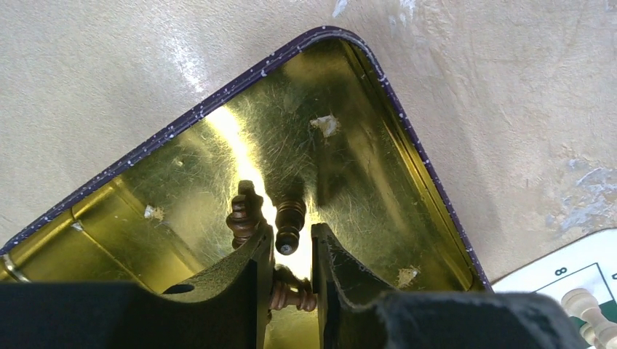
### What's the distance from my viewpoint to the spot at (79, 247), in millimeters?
161

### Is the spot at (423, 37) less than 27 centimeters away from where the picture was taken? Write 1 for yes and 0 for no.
1

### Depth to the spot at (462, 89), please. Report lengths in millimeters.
142

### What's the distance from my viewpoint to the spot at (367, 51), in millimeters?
85

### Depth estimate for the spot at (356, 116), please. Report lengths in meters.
0.143

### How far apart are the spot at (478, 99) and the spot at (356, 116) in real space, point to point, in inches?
2.3

